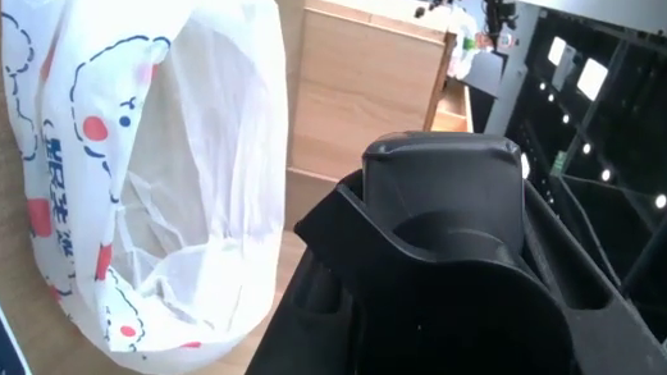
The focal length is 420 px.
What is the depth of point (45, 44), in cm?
22.8
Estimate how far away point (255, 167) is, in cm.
43.5
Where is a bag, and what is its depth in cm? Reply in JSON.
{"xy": [152, 182], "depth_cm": 40.8}
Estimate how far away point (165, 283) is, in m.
0.433
